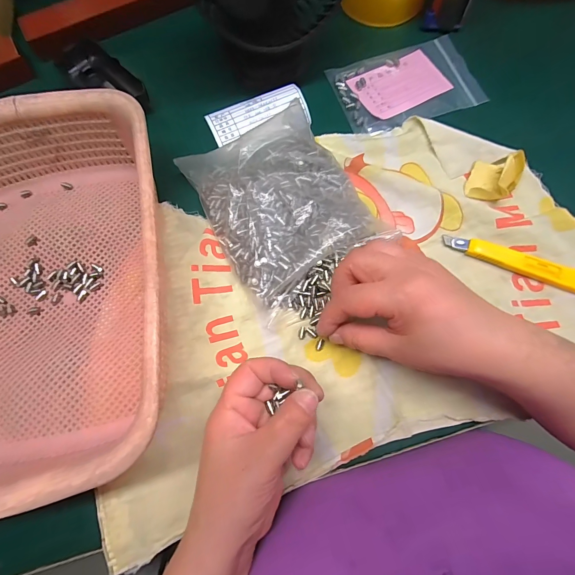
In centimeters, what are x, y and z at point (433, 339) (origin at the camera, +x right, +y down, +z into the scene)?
(9.1, 3.3, 20.1)

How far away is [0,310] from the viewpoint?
0.286 meters

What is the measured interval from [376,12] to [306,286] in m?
0.358

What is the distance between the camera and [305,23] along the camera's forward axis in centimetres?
30.1

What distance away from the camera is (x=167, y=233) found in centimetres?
30.3

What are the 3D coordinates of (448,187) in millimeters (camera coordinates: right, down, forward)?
(161, -100, 322)

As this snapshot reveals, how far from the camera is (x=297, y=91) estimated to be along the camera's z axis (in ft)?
1.099

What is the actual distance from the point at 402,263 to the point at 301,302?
9.6 centimetres

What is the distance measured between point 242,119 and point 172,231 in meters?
0.138

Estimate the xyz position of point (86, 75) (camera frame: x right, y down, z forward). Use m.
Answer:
(-0.228, -0.240, 0.364)

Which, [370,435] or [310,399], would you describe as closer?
[310,399]

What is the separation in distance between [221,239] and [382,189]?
162mm

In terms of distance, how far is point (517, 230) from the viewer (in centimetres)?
29.3

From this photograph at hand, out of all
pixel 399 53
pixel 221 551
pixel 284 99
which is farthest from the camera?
pixel 399 53

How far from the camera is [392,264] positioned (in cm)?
22.0

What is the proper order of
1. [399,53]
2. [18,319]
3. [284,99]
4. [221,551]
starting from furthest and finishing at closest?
1. [399,53]
2. [284,99]
3. [18,319]
4. [221,551]

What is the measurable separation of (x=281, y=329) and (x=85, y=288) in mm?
179

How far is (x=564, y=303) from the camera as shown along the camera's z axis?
277mm

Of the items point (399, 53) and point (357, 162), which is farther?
point (399, 53)

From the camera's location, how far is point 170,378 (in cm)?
26.6

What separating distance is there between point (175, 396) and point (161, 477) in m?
0.058

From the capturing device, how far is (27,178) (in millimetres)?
319

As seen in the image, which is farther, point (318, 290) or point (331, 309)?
point (318, 290)
